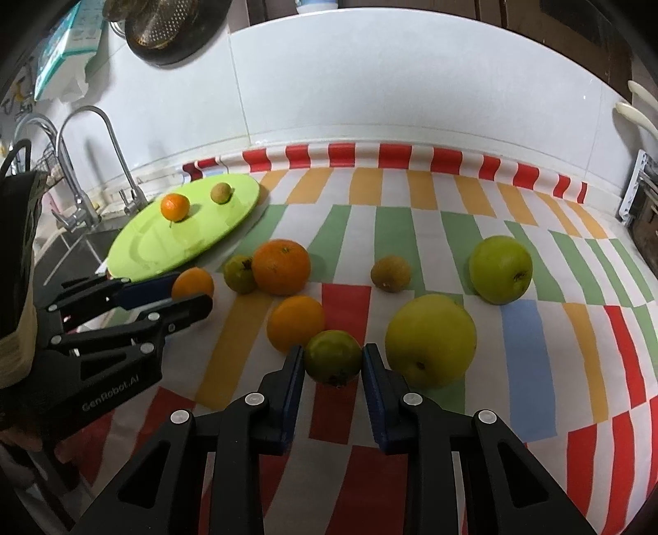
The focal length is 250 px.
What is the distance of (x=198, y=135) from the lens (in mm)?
346

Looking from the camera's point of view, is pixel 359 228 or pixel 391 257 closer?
pixel 391 257

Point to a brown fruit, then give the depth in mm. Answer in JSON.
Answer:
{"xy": [390, 273], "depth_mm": 168}

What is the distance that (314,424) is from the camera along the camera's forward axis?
0.400 feet

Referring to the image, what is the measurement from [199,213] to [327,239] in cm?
18.6

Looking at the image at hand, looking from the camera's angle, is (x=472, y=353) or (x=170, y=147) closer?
(x=472, y=353)

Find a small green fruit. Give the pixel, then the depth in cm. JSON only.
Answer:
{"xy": [333, 356], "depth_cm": 11.0}

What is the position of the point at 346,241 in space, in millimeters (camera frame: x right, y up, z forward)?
(12, 37, 223)

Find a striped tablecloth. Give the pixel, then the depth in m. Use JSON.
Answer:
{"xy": [411, 198], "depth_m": 0.268}

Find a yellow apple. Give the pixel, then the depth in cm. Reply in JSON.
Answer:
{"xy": [431, 340], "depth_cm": 10.6}

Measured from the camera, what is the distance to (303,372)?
111mm

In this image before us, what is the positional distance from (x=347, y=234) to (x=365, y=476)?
192mm

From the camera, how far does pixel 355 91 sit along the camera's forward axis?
10.73 inches

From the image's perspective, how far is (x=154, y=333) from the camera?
0.342 feet

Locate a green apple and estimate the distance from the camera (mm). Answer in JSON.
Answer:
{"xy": [501, 270], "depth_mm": 139}

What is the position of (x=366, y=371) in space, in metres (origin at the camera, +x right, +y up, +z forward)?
(0.014, -0.038, 0.104)

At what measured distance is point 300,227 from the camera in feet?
0.80

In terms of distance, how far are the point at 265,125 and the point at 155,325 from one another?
0.35 m

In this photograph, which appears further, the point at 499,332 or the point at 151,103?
the point at 151,103

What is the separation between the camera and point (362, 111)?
0.29 m

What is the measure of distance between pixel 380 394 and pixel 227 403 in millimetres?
100

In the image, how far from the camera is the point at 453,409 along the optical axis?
0.387 ft
